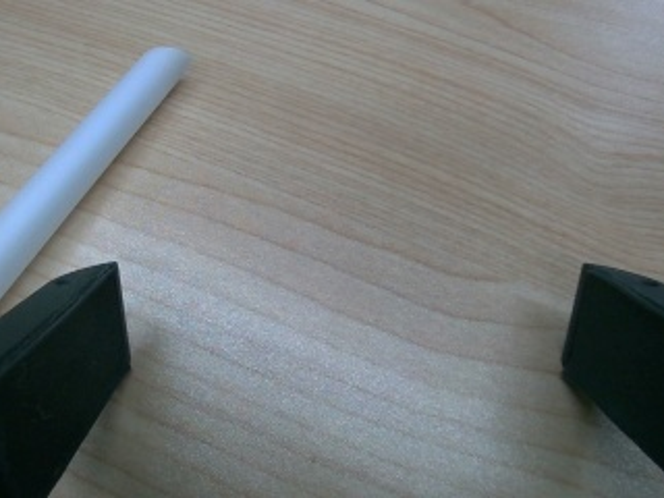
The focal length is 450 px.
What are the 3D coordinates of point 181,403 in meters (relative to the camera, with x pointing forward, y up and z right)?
(0.093, -0.033, -0.032)

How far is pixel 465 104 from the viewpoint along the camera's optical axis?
13.2cm

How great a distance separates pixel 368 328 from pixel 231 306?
0.104 ft

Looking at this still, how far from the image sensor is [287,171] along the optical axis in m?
0.119

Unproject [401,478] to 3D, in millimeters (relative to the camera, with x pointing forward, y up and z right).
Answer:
(89, -45, 14)

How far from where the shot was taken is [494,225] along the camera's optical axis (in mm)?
115

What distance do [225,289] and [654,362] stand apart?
8.1 centimetres

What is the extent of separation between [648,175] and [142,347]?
0.439 ft

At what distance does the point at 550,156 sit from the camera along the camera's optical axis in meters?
0.125

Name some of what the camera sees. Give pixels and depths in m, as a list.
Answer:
- rod [42, 218]: 0.102 m

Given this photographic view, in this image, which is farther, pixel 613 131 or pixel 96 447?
pixel 613 131

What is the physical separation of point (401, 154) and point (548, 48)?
6.3cm

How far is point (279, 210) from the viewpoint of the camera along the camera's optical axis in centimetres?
11.4

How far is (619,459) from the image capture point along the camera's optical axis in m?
0.093

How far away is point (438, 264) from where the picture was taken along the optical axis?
109 millimetres

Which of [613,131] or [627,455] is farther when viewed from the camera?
[613,131]

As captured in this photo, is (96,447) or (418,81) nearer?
(96,447)

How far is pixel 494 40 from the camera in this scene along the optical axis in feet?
0.471
